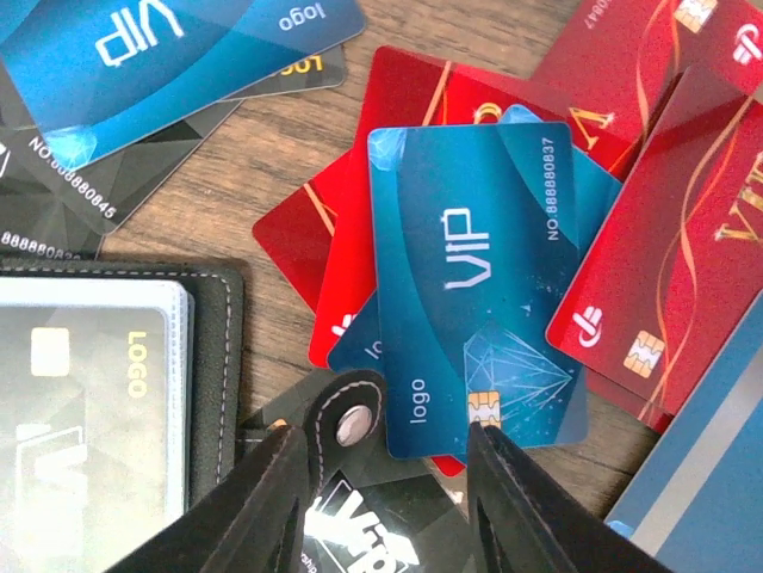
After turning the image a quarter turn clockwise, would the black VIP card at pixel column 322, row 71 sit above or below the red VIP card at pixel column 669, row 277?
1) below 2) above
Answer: 2) above
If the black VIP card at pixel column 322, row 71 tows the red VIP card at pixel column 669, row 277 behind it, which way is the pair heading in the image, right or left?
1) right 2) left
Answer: 2) left
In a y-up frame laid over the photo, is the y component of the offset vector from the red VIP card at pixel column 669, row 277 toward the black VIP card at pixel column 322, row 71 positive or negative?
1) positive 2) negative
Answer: 1) positive
